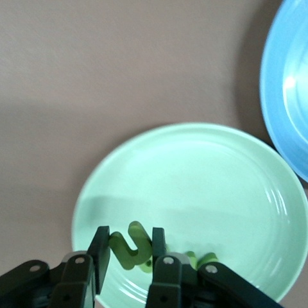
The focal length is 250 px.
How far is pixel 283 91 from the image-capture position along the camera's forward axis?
0.200 meters

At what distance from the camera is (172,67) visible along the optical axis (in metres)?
0.205

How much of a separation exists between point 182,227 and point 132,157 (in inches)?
3.19

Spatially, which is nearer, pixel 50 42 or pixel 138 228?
pixel 138 228

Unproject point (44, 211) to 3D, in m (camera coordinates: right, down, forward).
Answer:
(-0.102, 0.054, 0.227)

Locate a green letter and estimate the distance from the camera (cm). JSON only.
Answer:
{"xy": [142, 241], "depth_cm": 14.5}

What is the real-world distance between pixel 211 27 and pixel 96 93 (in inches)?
4.21

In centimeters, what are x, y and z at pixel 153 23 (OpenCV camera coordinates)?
(-0.1, -10.4, 19.8)

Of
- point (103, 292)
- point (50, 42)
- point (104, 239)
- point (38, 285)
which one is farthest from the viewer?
point (103, 292)

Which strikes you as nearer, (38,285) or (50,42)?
(38,285)

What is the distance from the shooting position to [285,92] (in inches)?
7.91

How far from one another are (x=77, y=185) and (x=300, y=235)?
0.198 m

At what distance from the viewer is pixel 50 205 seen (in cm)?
22.6

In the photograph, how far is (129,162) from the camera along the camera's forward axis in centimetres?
20.9

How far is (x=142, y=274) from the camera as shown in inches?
9.25

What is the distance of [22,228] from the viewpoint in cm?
23.0

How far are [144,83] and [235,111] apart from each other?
8.1 centimetres

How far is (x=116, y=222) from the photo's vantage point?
224mm
